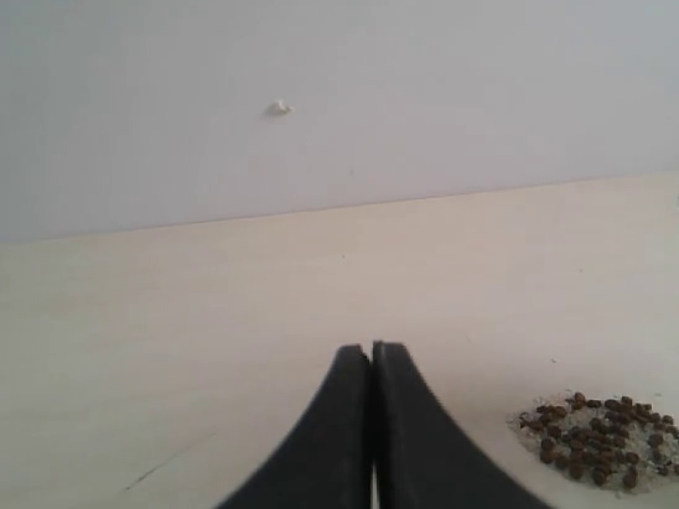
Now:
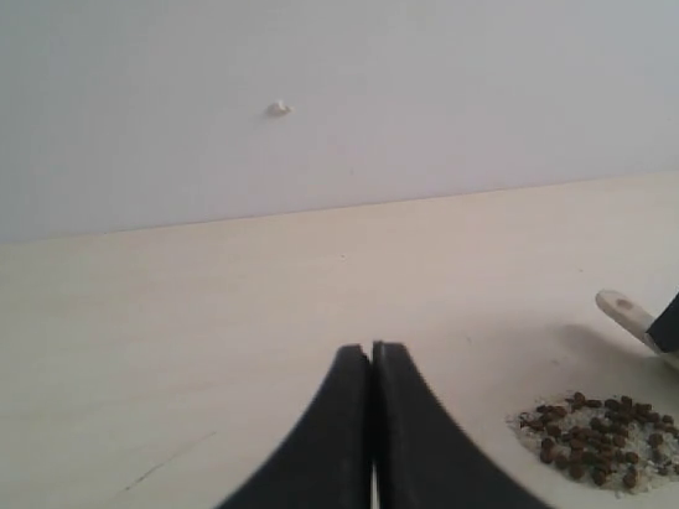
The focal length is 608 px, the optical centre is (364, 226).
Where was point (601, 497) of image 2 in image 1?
[602, 497]
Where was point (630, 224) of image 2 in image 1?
[629, 225]
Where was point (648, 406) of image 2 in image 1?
[648, 407]
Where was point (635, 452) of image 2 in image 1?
[635, 453]
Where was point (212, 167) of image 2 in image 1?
[211, 167]
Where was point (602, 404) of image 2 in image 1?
[602, 404]
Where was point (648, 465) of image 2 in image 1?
[648, 465]
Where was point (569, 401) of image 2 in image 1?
[569, 402]
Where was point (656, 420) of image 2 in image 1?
[656, 420]
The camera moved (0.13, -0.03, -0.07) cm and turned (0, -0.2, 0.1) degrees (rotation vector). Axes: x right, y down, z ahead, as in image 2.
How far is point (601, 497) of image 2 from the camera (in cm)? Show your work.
Same point in image 1: (602, 497)
Lens distortion: small
Corrected for the turn = (602, 497) rotated by (0, 0.2, -0.1) degrees = (605, 497)
Shift in x = 605 - 601 = 4 px, too small to triangulate
Depth: about 35.7 cm
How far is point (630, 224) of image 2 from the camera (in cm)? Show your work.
Same point in image 1: (629, 225)
Lens distortion: small
Corrected for the turn = (629, 225) rotated by (0, 0.2, -0.1) degrees = (632, 225)
Shift in x = 632 - 630 = 2 px, too small to triangulate
Depth: about 70.3 cm
